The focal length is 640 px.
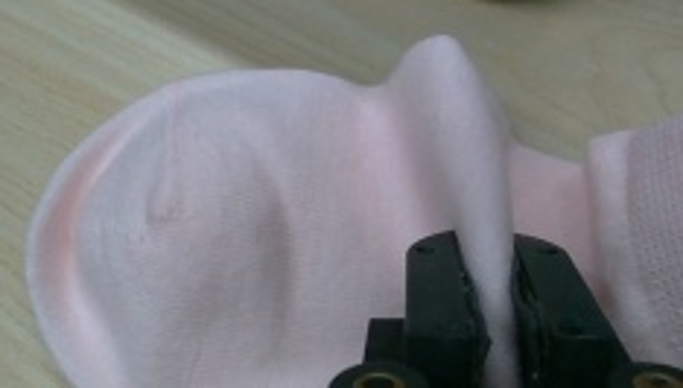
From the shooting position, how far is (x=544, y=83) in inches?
5.45

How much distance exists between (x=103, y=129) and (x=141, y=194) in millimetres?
25

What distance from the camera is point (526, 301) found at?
0.268 ft

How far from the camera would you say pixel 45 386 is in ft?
0.403

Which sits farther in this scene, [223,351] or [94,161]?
[94,161]

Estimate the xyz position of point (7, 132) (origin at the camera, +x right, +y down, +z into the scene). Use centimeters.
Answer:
(-7.5, -1.3, 15.7)

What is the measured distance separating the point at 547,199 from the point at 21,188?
0.112 m

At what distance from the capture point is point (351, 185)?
114mm

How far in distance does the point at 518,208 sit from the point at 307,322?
40 millimetres

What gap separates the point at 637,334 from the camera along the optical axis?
86 mm

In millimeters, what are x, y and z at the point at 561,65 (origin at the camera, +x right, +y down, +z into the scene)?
(49, -29, 140)

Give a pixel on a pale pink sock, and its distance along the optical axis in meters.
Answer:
(249, 249), 0.104 meters

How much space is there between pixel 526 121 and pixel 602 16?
0.036 m

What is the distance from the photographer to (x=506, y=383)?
0.081 metres

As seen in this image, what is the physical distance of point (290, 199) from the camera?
0.113 m

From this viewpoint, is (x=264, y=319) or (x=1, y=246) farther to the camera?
(x=1, y=246)

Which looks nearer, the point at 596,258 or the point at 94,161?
the point at 596,258

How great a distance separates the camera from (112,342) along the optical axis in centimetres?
10.2
